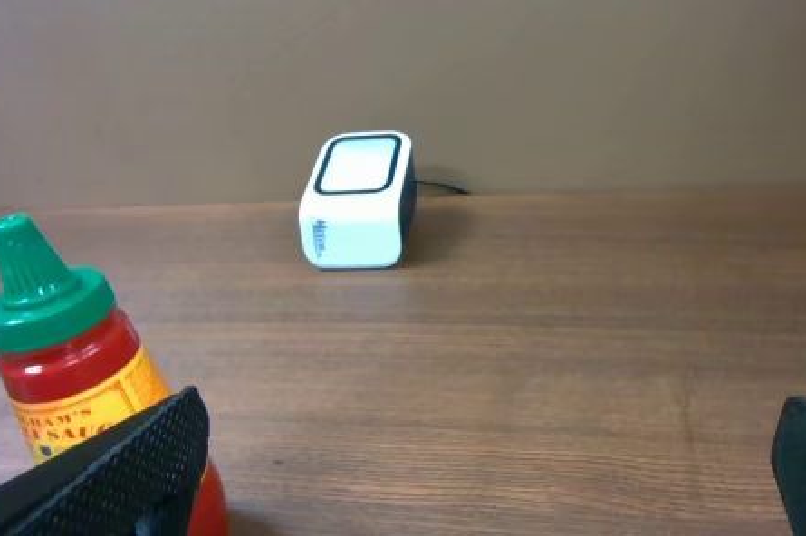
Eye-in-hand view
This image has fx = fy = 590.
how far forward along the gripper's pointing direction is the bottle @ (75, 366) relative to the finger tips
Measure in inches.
3.8 in along the approach axis.
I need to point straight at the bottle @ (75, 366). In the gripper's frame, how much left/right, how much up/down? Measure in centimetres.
It's 15.3 cm to the left and 7.0 cm down in the gripper's frame.
